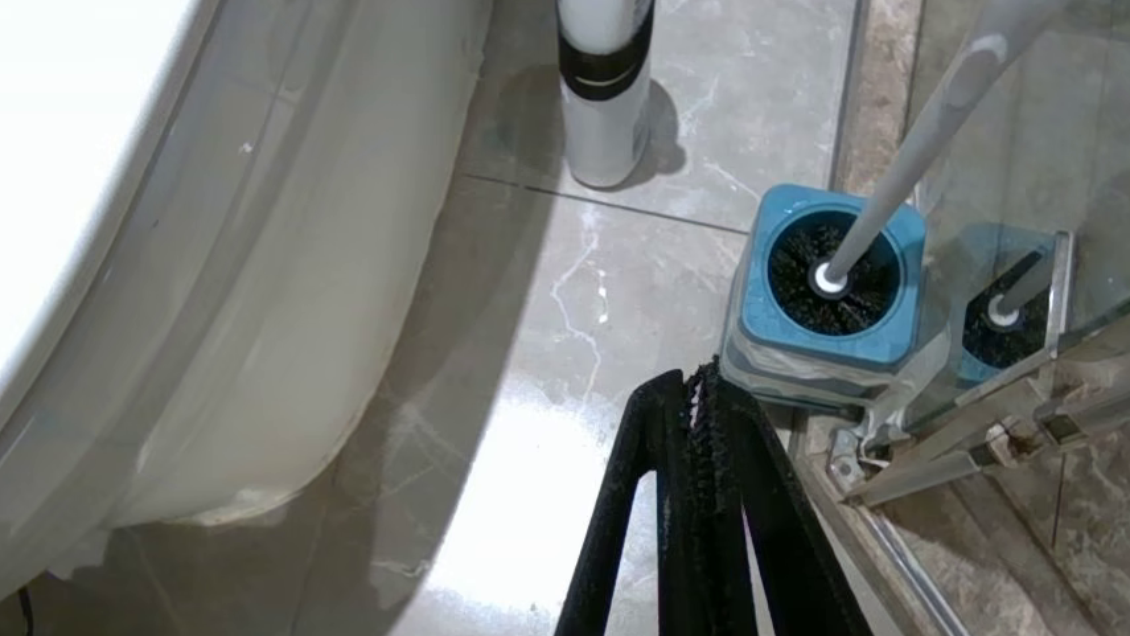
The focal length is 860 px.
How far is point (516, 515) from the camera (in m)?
0.62
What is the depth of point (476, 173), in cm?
66.3
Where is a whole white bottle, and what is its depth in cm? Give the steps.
Position in the image: (594, 113)
Endpoints: (562, 76), (649, 76)
Size in pixels = 649 - 562 = 87 px
Physical size ≈ 5.6 cm
Distance from the camera = focal length · physical size / size in pixels = 860 · 5.6 / 87 = 55.4 cm
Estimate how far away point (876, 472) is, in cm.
56.2
